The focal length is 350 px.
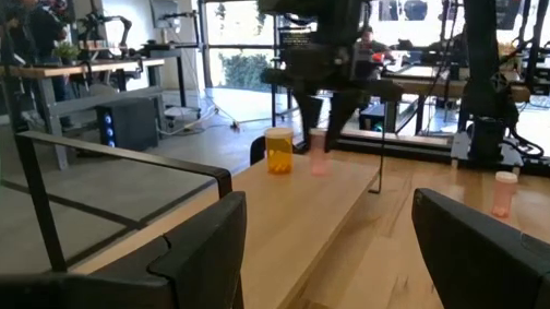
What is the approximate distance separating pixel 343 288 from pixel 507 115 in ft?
1.592

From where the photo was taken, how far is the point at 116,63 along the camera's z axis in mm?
2946

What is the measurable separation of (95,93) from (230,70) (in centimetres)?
165.9

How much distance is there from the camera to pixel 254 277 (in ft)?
1.049

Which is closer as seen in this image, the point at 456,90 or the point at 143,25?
the point at 456,90

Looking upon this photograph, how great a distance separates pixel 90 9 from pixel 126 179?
1.945 metres

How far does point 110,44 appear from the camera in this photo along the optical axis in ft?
10.490

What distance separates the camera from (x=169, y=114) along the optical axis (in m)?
3.777

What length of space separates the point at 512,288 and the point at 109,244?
7.244 feet

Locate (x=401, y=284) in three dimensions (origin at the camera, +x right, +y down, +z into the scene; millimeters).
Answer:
(134, 138, 370)

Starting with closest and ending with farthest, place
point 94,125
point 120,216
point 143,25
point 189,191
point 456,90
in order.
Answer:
point 456,90 < point 120,216 < point 189,191 < point 94,125 < point 143,25

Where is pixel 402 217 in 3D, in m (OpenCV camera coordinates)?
(0.184, 0.092, 0.503)

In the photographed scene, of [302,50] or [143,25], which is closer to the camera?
[302,50]

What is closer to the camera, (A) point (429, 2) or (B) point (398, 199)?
(B) point (398, 199)

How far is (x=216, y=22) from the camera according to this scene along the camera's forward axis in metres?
4.395

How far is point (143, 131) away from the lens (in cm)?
349.4

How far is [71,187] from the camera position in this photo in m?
2.763

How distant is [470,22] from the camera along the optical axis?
0.568m

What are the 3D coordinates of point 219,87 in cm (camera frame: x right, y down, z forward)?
(-70.6, -86.3, 460.1)

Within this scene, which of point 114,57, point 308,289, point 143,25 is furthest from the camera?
point 143,25

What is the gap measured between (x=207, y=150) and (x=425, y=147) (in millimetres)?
2606

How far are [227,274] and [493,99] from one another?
663 mm

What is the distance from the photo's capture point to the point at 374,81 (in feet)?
1.293
